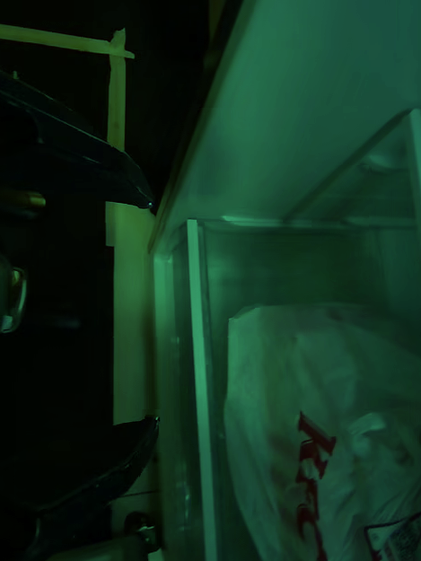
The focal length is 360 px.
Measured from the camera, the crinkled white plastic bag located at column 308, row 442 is 273 mm away.
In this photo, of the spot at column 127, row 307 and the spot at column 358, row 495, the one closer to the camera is the spot at column 358, row 495.
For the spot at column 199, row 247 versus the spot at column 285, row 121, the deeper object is the spot at column 199, row 247.
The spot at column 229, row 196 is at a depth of 339 mm.
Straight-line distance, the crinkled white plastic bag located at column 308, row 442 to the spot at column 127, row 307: 400 mm.
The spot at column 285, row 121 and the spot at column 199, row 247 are 173 mm apart.
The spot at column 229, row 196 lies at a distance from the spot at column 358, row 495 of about 263 mm.
